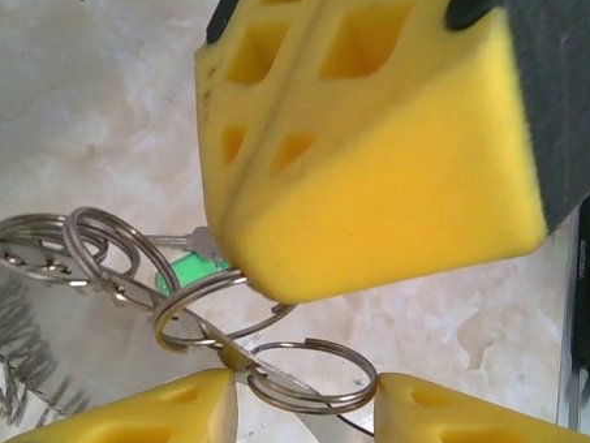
In this image, the depth of the spot at pixel 426,391 is roughly 82 mm.
In camera coordinates, the spot at pixel 26,149 has a depth of 307 mm.
The camera's distance to the spot at pixel 85,33 comes out to 364 mm.
The camera is separated from the spot at pixel 100,437 by 71 mm.
From the viewpoint of this photo, the spot at pixel 474,292 is 381 mm away.
The image puts the spot at pixel 215,305 at a depth of 304 mm.
